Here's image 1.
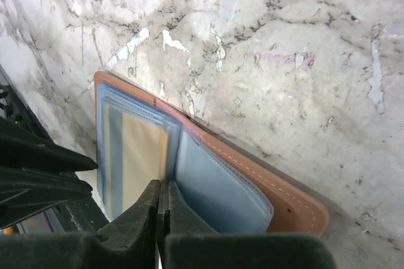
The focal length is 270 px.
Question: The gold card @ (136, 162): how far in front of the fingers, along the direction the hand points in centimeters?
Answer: Around 2.0 cm.

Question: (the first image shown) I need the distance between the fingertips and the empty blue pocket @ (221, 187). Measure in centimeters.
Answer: Around 3.8 cm.

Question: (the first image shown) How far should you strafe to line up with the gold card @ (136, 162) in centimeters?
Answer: Left by 1.7 cm.

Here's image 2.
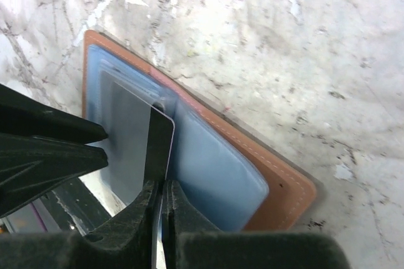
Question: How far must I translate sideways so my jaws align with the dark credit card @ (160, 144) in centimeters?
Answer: Left by 0.1 cm.

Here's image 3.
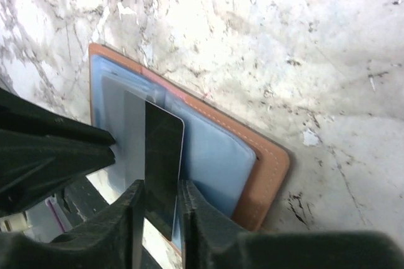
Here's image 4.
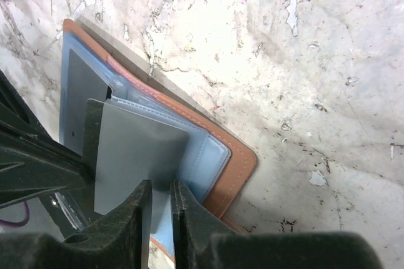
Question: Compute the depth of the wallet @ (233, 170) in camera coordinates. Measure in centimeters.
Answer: Around 12.5 cm.

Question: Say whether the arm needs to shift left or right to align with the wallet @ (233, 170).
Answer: Right.

